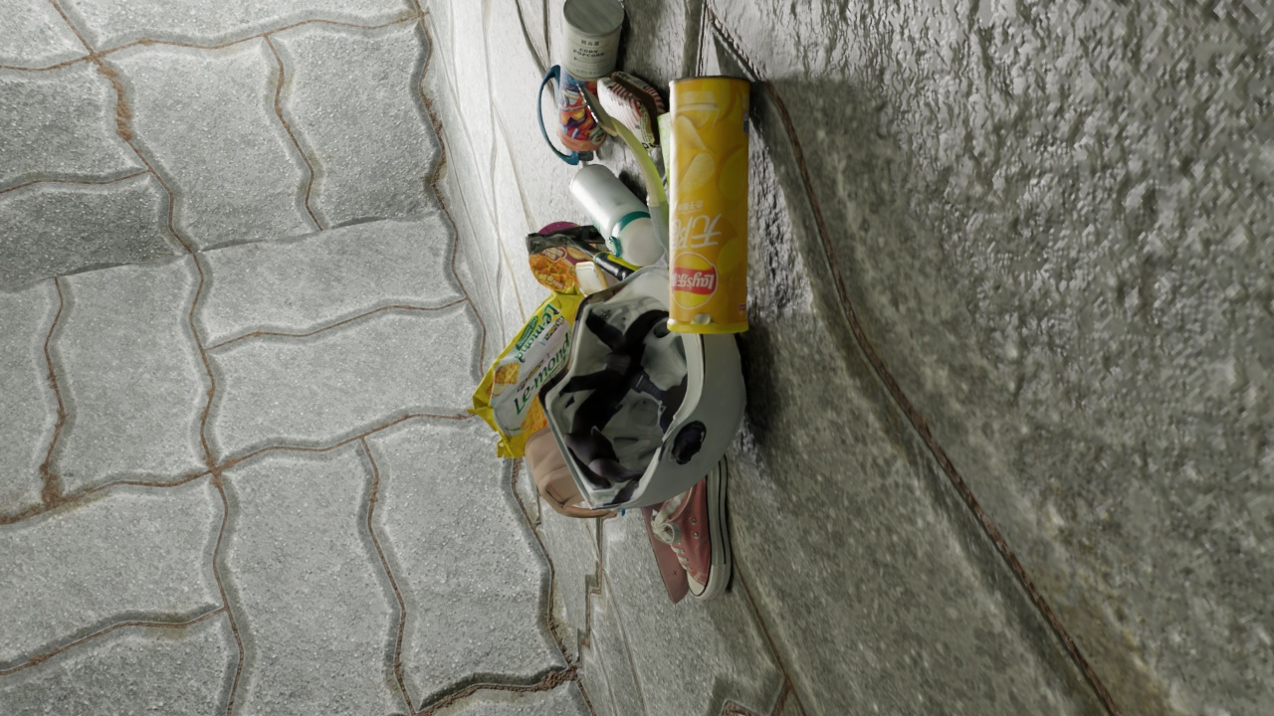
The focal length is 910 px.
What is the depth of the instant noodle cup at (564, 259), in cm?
148.4
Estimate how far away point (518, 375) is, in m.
1.292
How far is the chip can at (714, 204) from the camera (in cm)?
78.5
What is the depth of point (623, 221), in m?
1.111
